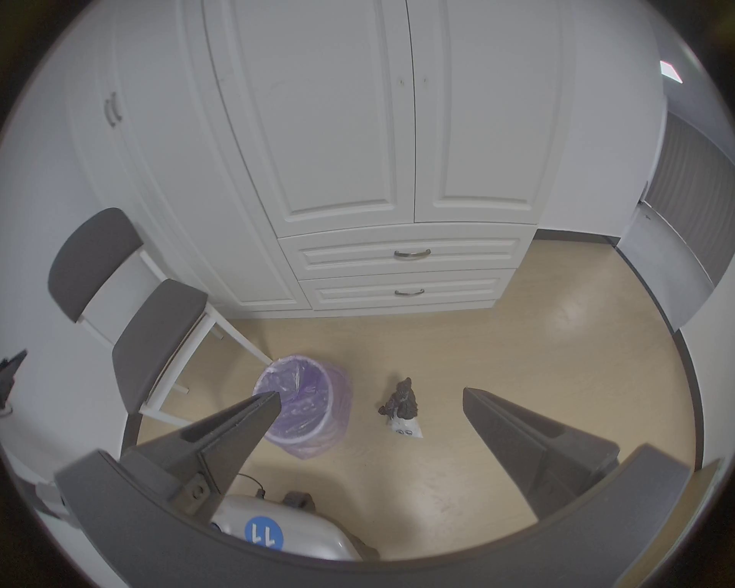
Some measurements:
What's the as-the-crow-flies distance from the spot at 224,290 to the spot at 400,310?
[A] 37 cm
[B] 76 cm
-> [B] 76 cm
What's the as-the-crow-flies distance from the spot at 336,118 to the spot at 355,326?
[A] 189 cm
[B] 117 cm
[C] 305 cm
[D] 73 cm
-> [D] 73 cm
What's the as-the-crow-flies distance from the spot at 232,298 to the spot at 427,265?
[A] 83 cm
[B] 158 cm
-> [A] 83 cm
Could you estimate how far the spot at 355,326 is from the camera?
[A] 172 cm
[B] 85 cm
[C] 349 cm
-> [B] 85 cm
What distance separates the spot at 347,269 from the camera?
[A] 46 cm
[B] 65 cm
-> [B] 65 cm
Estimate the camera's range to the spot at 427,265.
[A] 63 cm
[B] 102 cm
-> [A] 63 cm
